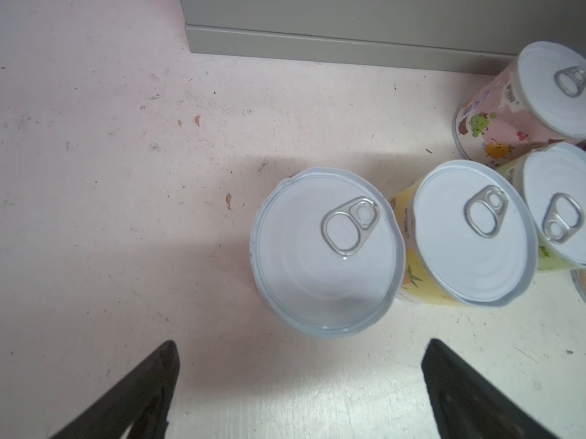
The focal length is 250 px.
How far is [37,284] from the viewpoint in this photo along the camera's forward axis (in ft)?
0.493

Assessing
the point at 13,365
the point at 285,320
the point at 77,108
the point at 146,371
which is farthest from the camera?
the point at 77,108

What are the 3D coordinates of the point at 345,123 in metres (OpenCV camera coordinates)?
(0.044, -0.075, 0.207)

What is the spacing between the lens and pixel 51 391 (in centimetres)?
14.0

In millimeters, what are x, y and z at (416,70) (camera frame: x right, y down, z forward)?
(119, -133, 233)

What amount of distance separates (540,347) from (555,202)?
11.4 centimetres

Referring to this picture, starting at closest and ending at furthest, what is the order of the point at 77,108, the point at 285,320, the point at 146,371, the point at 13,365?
the point at 146,371, the point at 285,320, the point at 13,365, the point at 77,108

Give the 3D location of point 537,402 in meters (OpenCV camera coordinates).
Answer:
(0.174, 0.122, 0.175)

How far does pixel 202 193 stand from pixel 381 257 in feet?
0.409

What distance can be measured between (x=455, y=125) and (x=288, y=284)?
8.41 inches

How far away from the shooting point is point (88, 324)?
0.149m

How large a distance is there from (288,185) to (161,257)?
0.326 feet

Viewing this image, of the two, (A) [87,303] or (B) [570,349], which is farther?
(B) [570,349]

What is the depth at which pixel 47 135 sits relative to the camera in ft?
0.560

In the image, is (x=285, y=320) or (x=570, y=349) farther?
(x=570, y=349)

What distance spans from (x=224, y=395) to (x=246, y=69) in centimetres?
22.0

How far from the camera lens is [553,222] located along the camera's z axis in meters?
0.140

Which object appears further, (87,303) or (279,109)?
(279,109)

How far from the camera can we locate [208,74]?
199 mm

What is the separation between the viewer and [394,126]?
0.700 ft

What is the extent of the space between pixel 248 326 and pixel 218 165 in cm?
10.6

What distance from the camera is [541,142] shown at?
16.9 centimetres

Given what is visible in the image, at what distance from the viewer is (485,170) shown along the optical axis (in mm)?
139
